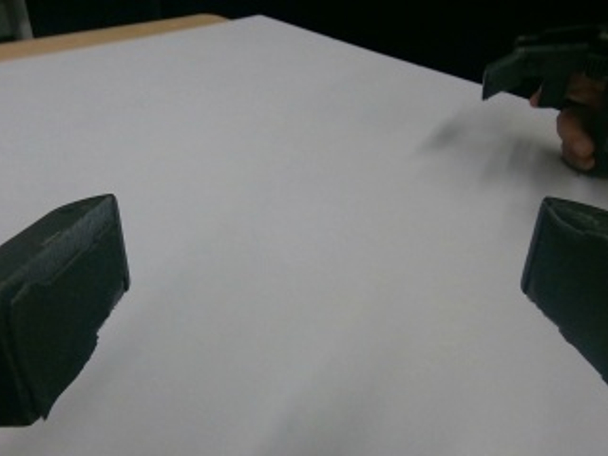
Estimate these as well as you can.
Estimate the extra distance from the camera to the surface at <453, 413> compared with the surface at <84, 337>. Give it in centimetres.
approximately 9.1 cm
what is distance of the surface at <295, 265> to the camera
Give it in centimetres.
approximately 21.5 cm
Looking at this photo, what's the depth of the surface at <369, 158>, in centimetres?
approximately 32.4 cm
